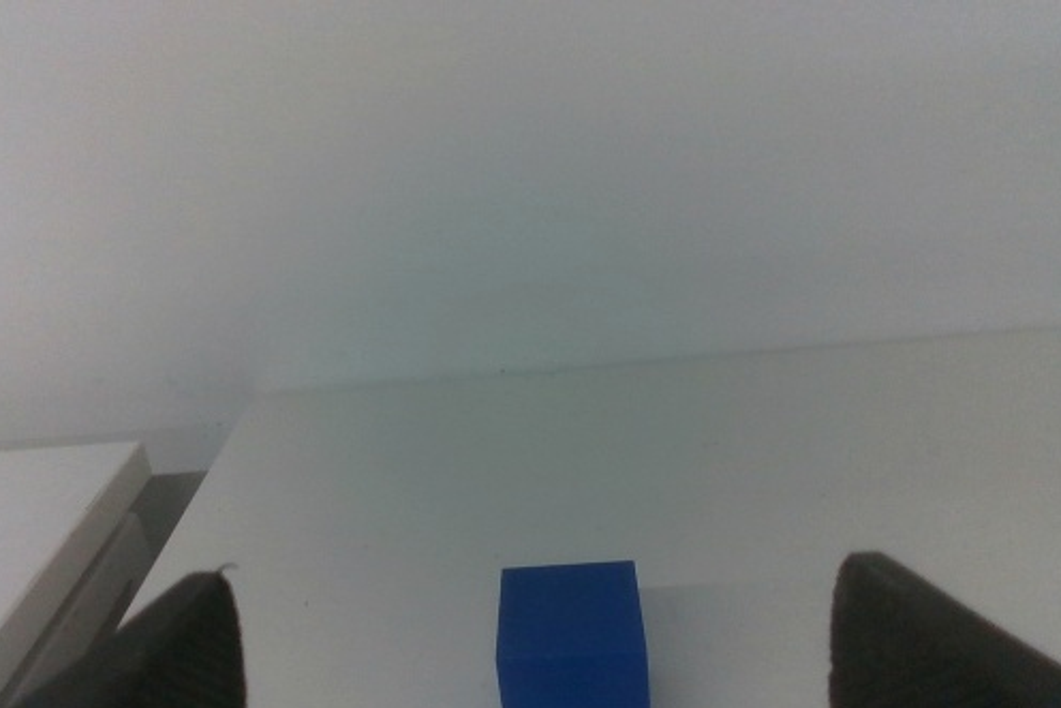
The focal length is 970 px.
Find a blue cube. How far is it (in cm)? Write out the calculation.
Pixel: (570, 634)
Edge pixels: (497, 671), (644, 662)
Size in pixels = sqrt((644 - 497)^2 + (671 - 662)^2) = 147 px
Real size: about 4.7 cm
Distance from the camera = focal length * real size / size in pixels = 970 * 4.7 / 147 = 31.0 cm
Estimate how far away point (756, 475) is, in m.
0.495
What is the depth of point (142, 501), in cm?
58.1
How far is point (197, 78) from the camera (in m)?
0.554
